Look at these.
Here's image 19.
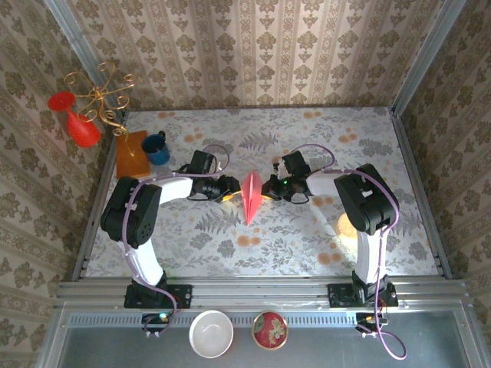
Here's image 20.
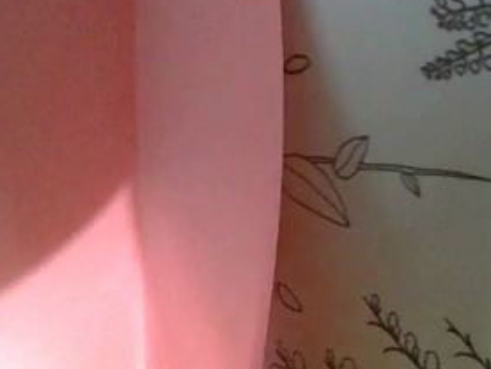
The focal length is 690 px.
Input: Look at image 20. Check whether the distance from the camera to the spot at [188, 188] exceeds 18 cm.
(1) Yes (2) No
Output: (2) No
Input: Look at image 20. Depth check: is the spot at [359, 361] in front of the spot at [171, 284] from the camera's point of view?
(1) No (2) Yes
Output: (2) Yes
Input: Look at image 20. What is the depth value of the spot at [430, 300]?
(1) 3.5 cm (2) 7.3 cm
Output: (2) 7.3 cm
